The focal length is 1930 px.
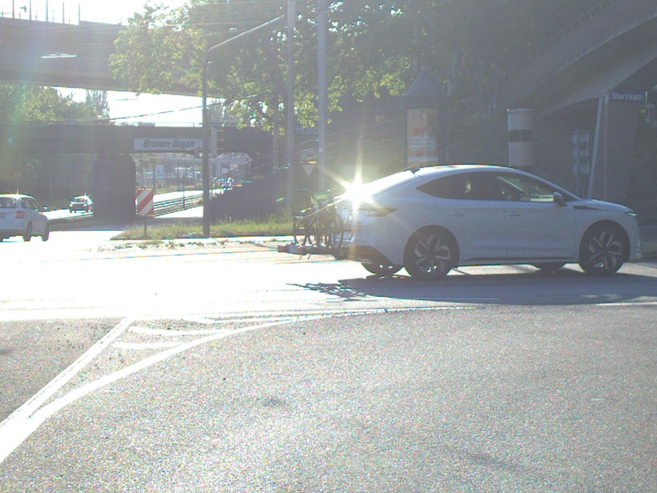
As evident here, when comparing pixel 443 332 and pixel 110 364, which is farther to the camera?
pixel 443 332

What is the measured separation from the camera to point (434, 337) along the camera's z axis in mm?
18355

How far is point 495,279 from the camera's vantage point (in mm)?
27231

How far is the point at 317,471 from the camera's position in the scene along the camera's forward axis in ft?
33.4

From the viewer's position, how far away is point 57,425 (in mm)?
11928

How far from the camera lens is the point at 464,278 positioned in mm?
27616

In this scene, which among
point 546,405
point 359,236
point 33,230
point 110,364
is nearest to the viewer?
point 546,405

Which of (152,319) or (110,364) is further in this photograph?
(152,319)

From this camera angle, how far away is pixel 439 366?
1555 centimetres

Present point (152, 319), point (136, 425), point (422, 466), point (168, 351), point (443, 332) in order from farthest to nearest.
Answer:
point (152, 319) > point (443, 332) > point (168, 351) > point (136, 425) > point (422, 466)

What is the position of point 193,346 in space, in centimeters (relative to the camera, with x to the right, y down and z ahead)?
(-121, 89, 1735)

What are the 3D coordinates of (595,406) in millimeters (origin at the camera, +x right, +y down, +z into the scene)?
(1811, 1078, 13107)

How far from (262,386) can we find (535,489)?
4.67m

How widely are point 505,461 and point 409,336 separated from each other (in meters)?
7.90

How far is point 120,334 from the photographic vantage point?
61.1 feet

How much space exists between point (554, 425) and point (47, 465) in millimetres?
3437

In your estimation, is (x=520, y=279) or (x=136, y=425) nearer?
(x=136, y=425)

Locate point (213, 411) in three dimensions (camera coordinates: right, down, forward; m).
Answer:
(-0.74, 1.06, 12.54)

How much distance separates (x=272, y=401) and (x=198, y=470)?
3.11 m

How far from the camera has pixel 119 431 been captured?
11507 millimetres

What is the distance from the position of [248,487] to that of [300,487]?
262mm

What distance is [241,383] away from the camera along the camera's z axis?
1430cm

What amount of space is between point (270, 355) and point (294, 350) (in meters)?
0.60
